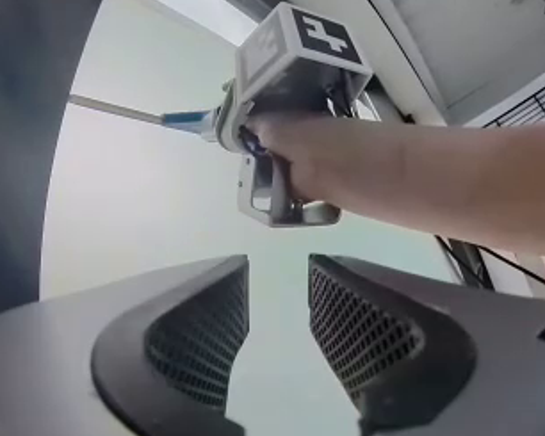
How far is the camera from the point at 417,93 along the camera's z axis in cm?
196.2

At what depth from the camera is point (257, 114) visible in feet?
0.651

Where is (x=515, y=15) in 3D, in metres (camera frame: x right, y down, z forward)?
(2.330, -1.669, 1.476)

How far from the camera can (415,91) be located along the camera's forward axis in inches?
75.83

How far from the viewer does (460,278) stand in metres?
1.297

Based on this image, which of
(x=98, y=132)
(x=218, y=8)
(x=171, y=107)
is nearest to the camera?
(x=98, y=132)

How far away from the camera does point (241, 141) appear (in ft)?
0.663

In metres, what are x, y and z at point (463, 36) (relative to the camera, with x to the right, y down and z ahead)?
(1.768, -1.497, 1.713)

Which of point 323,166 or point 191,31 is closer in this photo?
point 323,166

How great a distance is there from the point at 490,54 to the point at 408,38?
5.204 feet

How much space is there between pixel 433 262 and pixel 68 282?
127.8cm

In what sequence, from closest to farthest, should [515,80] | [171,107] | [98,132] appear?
[98,132] < [171,107] < [515,80]

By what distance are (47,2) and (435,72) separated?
9.878 ft

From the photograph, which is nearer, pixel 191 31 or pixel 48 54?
pixel 48 54

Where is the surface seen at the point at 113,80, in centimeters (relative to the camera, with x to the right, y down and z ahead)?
(-22.7, -17.7, 30.7)

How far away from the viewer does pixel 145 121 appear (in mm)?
334

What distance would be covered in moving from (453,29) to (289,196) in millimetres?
2550

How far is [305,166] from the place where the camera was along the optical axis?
18.4cm

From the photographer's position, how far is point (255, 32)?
0.176m

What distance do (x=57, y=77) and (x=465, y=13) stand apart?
2.624 m

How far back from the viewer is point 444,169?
131mm

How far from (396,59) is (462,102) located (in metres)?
2.264

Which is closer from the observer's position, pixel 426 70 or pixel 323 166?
pixel 323 166
